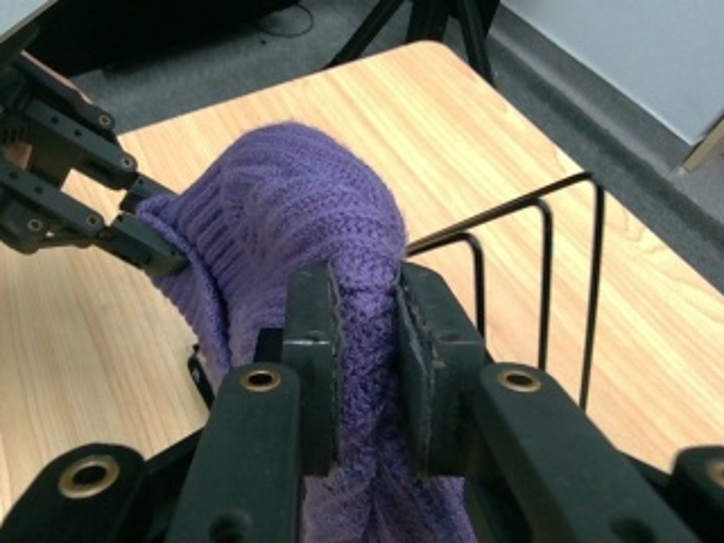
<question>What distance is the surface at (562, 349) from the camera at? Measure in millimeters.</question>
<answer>345 mm</answer>
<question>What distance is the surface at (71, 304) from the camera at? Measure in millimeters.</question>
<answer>326 mm</answer>
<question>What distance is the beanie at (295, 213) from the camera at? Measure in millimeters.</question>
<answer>134 mm</answer>
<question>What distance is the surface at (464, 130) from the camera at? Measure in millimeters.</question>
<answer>456 mm</answer>
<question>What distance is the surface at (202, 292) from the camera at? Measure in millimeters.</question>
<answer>213 mm</answer>
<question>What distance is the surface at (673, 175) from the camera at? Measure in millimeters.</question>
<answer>1305 mm</answer>
